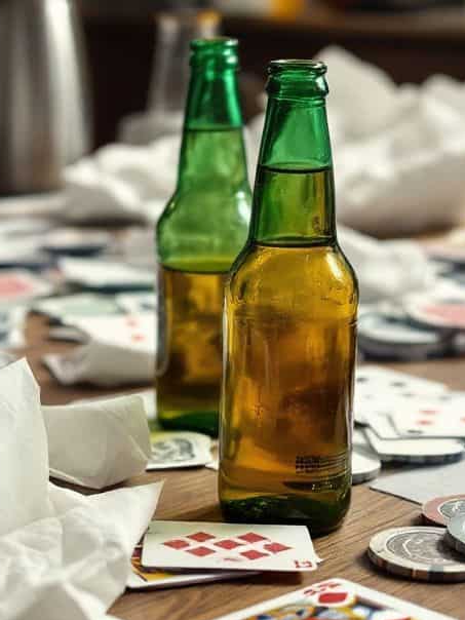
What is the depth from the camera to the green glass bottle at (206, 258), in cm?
109.2
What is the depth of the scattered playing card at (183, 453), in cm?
101.1
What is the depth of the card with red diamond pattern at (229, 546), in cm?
82.0
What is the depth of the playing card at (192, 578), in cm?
78.8
